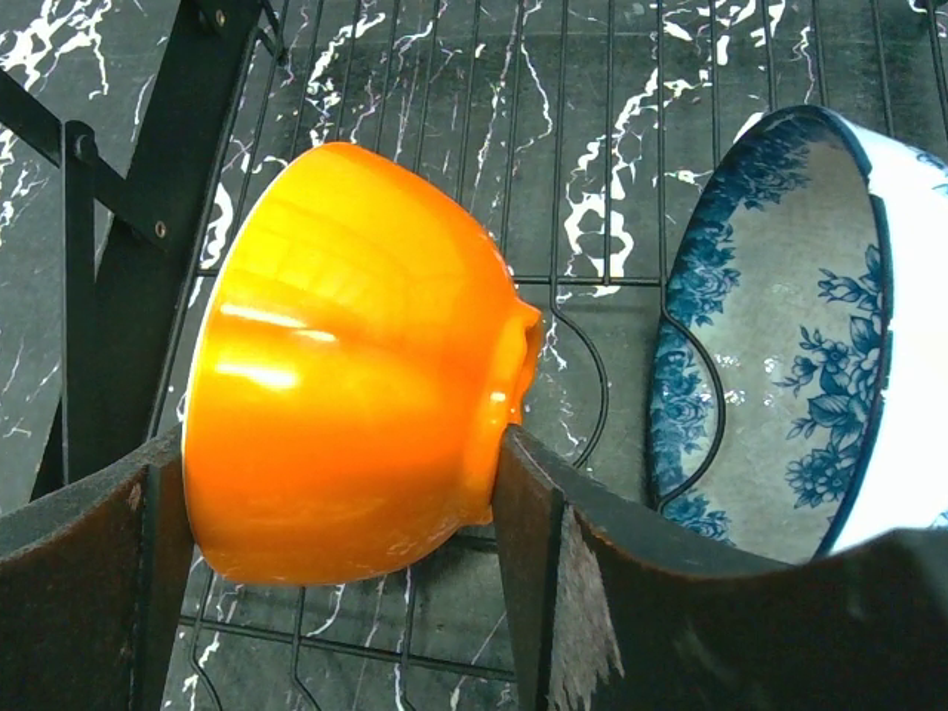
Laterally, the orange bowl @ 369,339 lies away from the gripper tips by 0.6 cm to the right.
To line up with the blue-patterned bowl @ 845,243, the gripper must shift right.
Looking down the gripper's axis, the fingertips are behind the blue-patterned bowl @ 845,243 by 4.9 cm.
